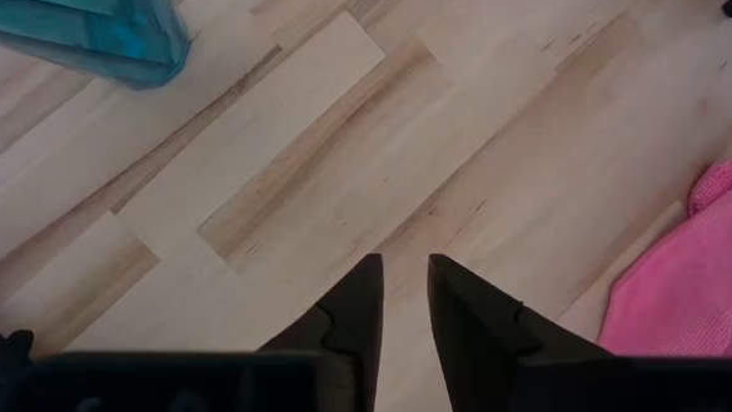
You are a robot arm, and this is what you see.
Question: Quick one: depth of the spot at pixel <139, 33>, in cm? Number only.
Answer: 19.6

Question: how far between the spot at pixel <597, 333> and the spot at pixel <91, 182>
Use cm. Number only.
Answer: 38.1

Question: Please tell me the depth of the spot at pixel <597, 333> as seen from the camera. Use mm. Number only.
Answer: 316

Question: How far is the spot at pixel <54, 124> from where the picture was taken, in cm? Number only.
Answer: 25.4

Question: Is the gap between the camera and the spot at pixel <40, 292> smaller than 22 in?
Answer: Yes

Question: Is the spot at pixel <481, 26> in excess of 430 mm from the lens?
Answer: No

